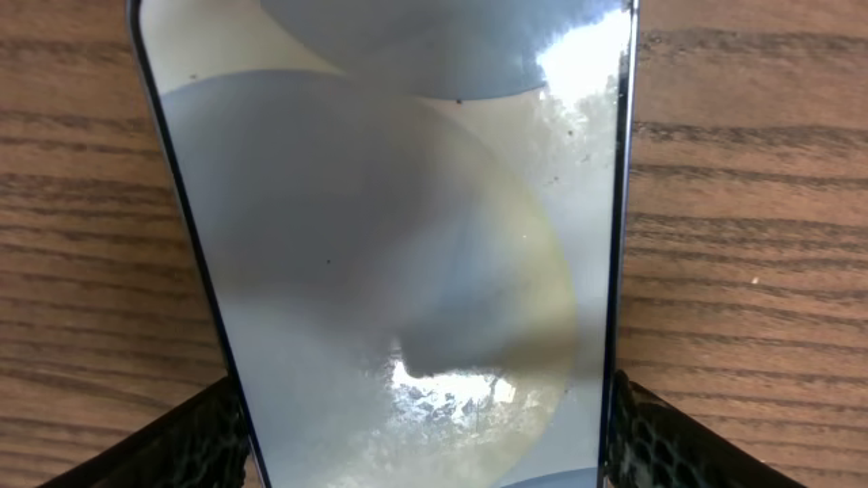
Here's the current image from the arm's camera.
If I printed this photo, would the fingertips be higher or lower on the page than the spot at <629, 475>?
Higher.

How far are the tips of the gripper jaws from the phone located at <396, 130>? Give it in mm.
Approximately 57mm.

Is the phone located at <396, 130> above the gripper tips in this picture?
Yes.

